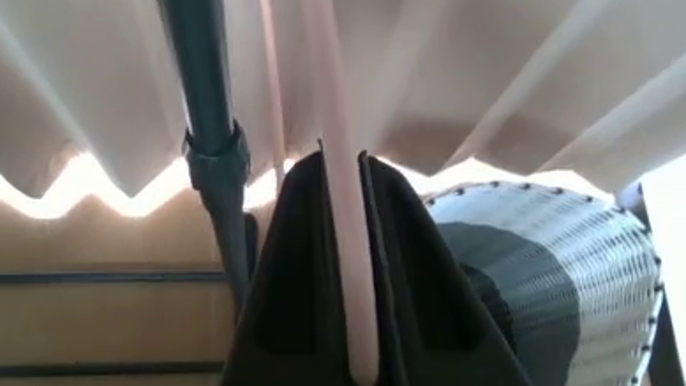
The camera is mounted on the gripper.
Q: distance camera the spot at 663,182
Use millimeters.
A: Maybe 1042 mm.
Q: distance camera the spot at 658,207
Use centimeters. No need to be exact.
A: It's roughly 107 cm from the lens.
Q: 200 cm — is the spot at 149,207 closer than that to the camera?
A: Yes.
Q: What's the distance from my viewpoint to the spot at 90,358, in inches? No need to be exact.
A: It's roughly 37 in from the lens.
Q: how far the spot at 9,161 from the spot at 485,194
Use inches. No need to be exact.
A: Around 29 in.
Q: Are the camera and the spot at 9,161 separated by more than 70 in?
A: No.
